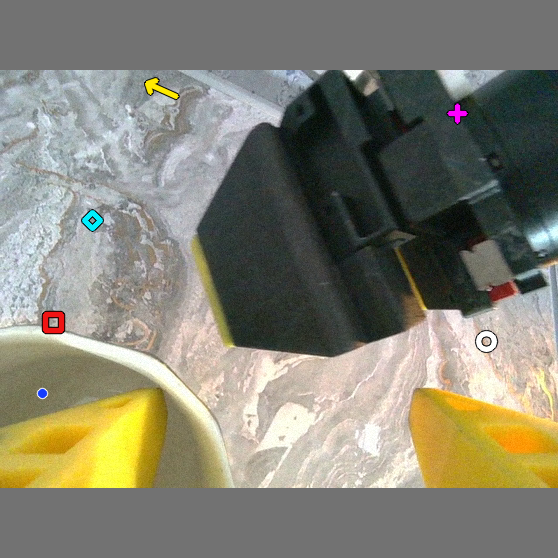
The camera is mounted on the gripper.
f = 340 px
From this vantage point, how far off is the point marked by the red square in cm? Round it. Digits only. 18
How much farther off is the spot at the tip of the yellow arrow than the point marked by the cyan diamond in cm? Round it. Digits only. 6
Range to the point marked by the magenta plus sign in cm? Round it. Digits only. 7
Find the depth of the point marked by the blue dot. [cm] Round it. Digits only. 16
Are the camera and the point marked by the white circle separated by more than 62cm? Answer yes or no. No
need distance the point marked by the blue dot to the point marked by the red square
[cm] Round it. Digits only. 4
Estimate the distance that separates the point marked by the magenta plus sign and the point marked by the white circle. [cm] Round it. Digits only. 24
